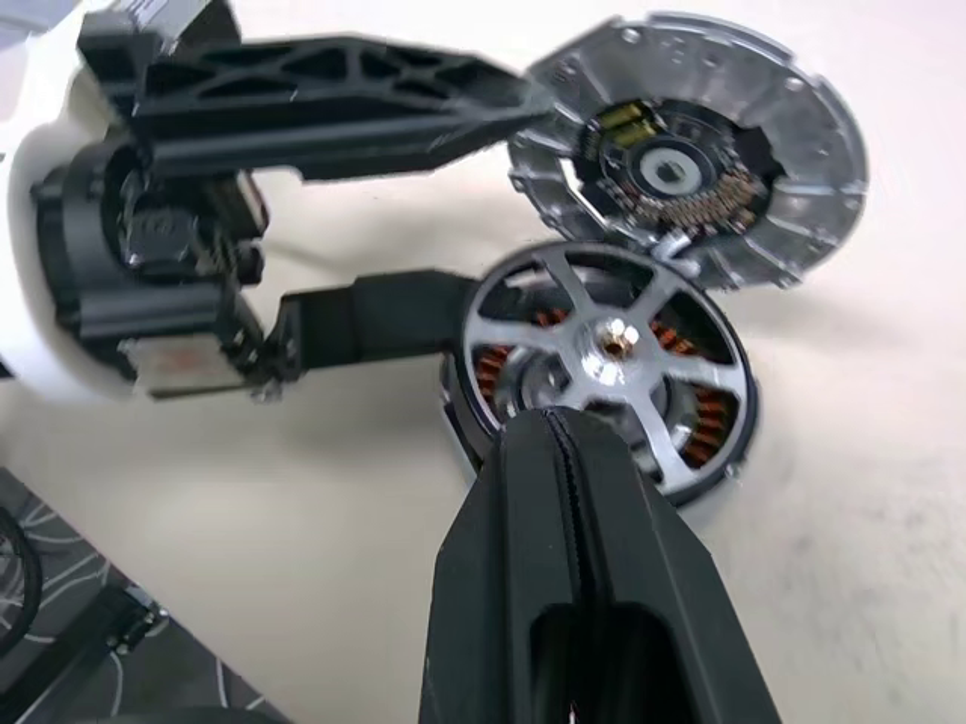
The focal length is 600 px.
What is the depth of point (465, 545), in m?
0.069
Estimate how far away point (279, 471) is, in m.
0.201
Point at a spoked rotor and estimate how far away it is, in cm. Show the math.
Pixel: (592, 328)
Edges: (465, 318), (755, 409)
Size in pixels = sqrt((755 - 465)^2 + (409 - 318)^2) = 304 px
Physical size: about 8.5 cm
Depth = focal length * physical size / size in pixels = 600 * 8.5 / 304 = 16.8 cm
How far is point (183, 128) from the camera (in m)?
0.098
